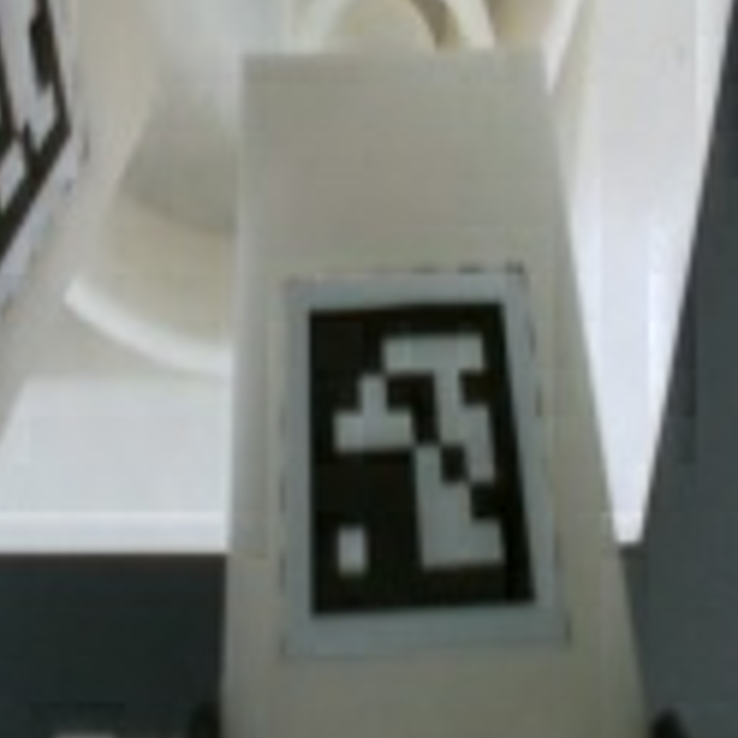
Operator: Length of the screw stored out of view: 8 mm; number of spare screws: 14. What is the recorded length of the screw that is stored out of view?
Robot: The recorded length of the screw is 8 mm.
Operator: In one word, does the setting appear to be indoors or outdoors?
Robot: Indoors
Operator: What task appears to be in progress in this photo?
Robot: The task is not clear from this single view, although a pale part bearing a printed marker is positioned in front of other white parts.
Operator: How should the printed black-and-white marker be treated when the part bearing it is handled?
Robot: It should be kept clean, flat and uncovered so that its pattern remains readable.
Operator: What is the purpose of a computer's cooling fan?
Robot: A cooling fan moves air through the computer to carry heat away from its components.
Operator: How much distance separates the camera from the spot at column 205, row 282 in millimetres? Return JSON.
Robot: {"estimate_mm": 160}
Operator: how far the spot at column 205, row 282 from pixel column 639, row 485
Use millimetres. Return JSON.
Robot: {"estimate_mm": 79}
